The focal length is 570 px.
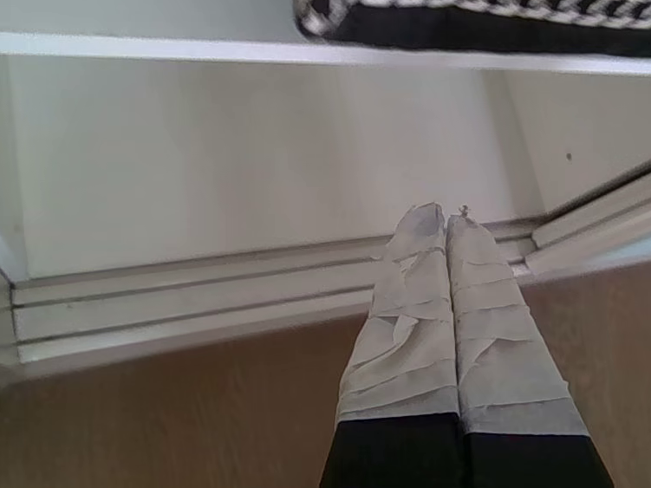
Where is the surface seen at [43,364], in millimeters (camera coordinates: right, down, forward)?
(-298, 129, 633)

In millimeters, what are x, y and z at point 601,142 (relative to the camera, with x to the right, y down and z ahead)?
(375, -138, 734)

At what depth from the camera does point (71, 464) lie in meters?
0.669

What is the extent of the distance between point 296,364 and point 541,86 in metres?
0.549

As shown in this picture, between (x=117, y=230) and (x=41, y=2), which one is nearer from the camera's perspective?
(x=41, y=2)

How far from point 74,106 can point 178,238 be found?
197 millimetres

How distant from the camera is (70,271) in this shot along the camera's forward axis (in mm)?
658

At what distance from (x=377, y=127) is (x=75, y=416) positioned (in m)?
0.554

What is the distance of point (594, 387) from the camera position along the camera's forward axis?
3.071ft

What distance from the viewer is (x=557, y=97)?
0.803 m

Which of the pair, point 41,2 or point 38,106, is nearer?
point 41,2

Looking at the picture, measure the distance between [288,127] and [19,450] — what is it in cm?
50.7

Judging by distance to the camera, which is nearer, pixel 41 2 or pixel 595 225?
pixel 41 2

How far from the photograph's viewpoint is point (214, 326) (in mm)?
693

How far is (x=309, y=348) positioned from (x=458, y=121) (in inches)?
17.29

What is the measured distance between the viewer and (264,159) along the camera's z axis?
77.7cm

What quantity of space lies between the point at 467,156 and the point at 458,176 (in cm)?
4.3

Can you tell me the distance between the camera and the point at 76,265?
0.662 m

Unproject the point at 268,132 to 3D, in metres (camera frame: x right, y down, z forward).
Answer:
(-0.076, -0.153, 0.789)

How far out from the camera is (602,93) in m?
0.722

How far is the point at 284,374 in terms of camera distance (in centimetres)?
76.5
